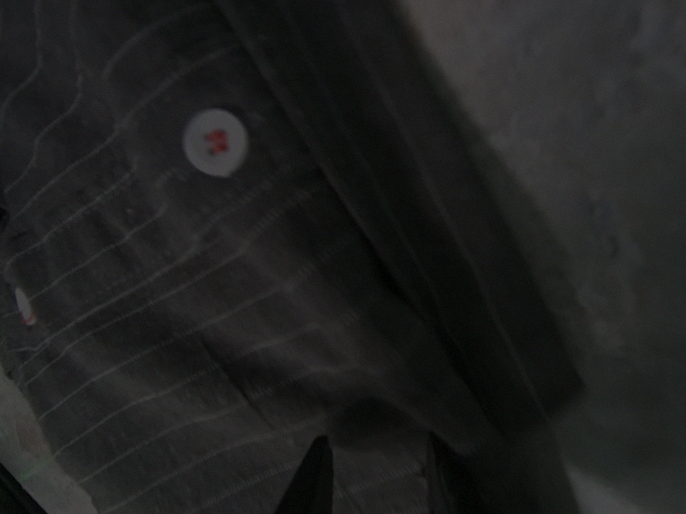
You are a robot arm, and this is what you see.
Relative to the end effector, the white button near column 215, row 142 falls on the left.
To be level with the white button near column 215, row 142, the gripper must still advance 2 cm.
